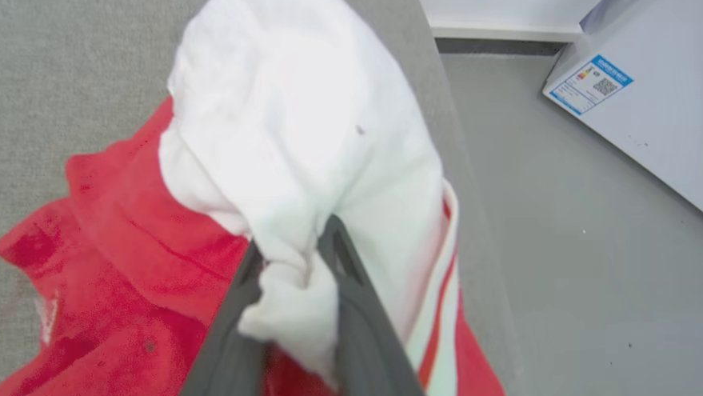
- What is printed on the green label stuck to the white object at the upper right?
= The label is blue and white, with a QR-style code.
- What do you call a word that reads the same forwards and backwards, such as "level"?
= A palindrome.
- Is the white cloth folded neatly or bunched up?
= The white cloth is bunched up, with part of it pinched in the gripper.
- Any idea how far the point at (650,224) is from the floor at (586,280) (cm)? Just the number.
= 19.7
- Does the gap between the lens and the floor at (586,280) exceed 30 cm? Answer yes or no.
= Yes
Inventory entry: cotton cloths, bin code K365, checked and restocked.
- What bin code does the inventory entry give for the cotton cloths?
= The bin code for the cotton cloths is K365.
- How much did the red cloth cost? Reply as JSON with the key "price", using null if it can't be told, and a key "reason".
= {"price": null, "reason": "The photo does not show what the red cloth cost."}
